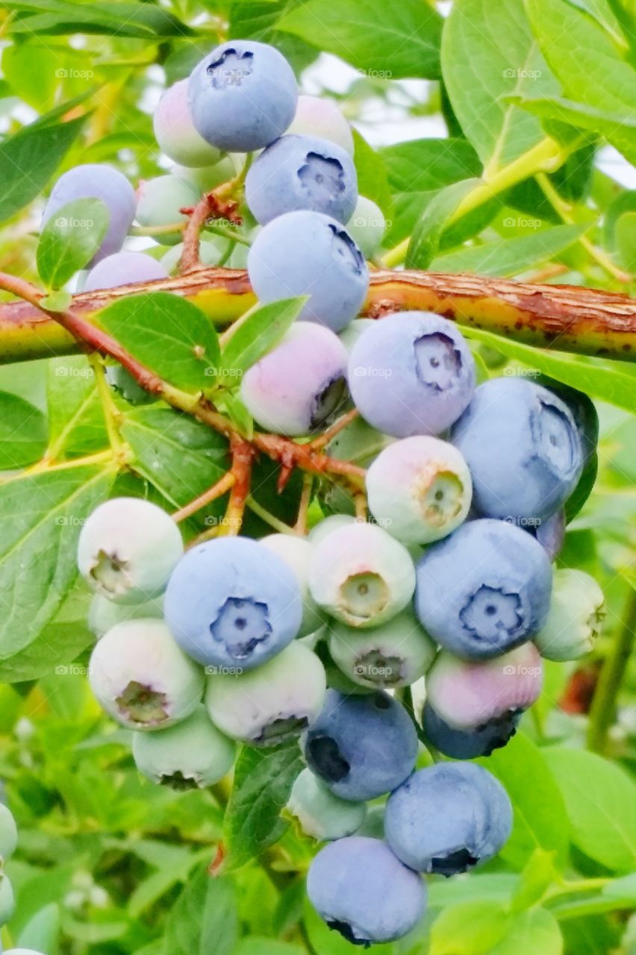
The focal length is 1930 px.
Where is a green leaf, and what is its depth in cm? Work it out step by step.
Pixel: (511, 252)
Edges: (434, 269), (585, 231)
Span in the image = √((585 − 434)² + (269 − 231)²) = 156 px
True span ≈ 2.2 cm
Distance from the camera = focal length × true span / span in the image = 1930 × 2.2 / 156 = 27.2 cm
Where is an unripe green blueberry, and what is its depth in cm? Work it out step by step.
Pixel: (269, 697)
Edges: (210, 717), (325, 677)
Span in the image = √((325 − 210)² + (717 − 677)²) = 122 px
True span ≈ 1.3 cm
Distance from the camera = focal length × true span / span in the image = 1930 × 1.3 / 122 = 20.6 cm
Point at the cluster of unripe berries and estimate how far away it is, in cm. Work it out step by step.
Pixel: (348, 570)
Edges: (267, 48), (401, 931)
Span in the image = √((401 − 267)² + (931 − 48)²) = 893 px
True span ≈ 9.9 cm
Distance from the camera = focal length × true span / span in the image = 1930 × 9.9 / 893 = 21.4 cm
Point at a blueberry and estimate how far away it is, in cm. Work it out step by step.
Pixel: (519, 450)
Edges: (502, 379), (536, 521)
Span in the image = √((536 − 502)² + (521 − 379)²) = 146 px
True span ≈ 1.6 cm
Distance from the camera = focal length × true span / span in the image = 1930 × 1.6 / 146 = 21.2 cm
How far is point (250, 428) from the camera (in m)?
0.21
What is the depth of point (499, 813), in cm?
23.3
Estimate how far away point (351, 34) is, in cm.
31.1
